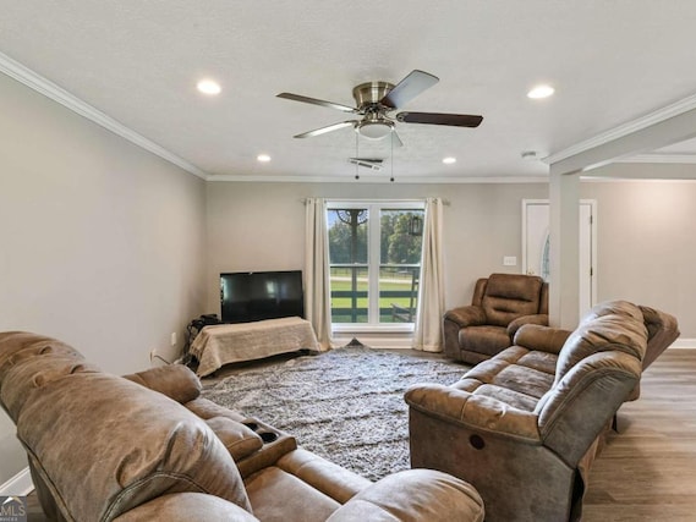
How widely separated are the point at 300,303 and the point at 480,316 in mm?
2393

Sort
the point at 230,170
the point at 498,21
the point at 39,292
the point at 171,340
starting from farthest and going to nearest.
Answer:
the point at 230,170 → the point at 171,340 → the point at 39,292 → the point at 498,21

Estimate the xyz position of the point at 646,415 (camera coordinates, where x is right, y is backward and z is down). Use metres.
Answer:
(2.54, -3.21, 1.31)

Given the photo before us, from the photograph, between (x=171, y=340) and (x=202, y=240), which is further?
(x=202, y=240)

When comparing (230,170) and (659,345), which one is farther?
(230,170)

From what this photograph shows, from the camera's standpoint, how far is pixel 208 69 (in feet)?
6.68

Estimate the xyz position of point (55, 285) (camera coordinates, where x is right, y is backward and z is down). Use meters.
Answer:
(-1.83, -2.27, 0.15)

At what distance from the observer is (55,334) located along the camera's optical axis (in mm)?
2265

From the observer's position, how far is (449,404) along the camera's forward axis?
191cm

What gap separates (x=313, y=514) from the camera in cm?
121

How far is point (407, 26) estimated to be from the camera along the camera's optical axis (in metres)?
1.67

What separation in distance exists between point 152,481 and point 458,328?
14.2 feet

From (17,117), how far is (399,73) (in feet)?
7.05

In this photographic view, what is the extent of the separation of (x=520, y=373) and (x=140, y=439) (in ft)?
8.96

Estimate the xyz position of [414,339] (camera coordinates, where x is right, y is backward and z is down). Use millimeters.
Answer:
(952, -5370, 1132)

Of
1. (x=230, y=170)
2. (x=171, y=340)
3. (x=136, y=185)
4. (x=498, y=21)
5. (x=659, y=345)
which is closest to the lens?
(x=498, y=21)

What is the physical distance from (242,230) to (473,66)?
394 centimetres

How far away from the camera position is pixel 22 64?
196 centimetres

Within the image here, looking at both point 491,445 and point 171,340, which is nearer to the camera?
point 491,445

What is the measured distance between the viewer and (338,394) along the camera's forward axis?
11.6 ft

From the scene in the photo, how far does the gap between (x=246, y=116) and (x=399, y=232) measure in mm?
3266

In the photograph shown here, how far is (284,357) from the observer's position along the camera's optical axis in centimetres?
477

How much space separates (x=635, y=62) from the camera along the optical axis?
80.9 inches
